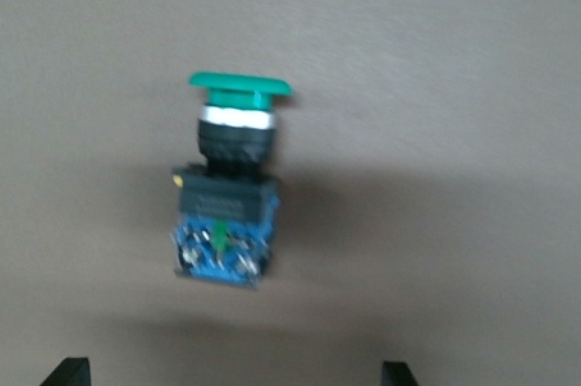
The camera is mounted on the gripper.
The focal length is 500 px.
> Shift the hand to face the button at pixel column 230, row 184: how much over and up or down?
Move 0.4 centimeters left and 6.1 centimeters up.
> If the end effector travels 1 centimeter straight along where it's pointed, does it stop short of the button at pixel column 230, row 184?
yes
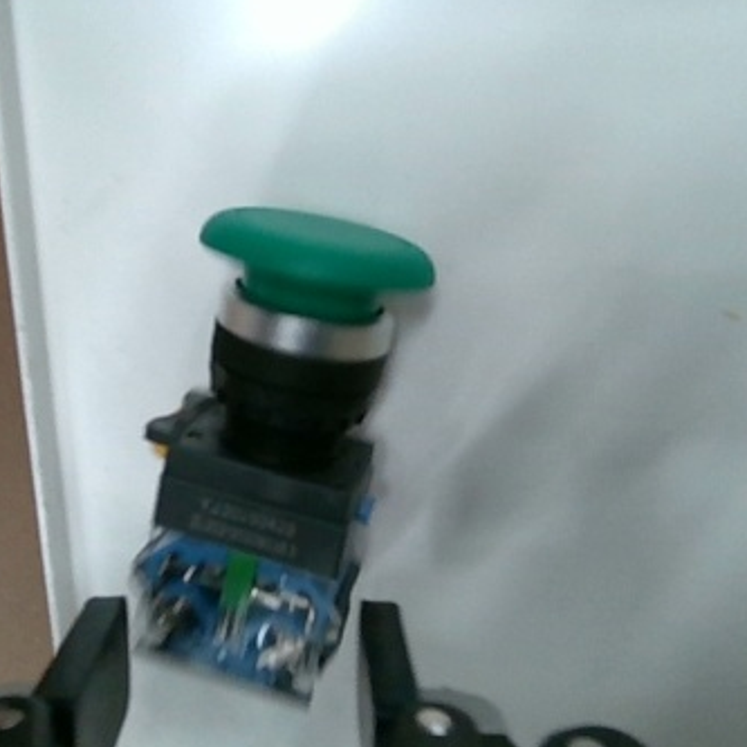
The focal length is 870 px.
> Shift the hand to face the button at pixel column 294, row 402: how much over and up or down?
Move 0.9 centimeters right and 5.0 centimeters up.
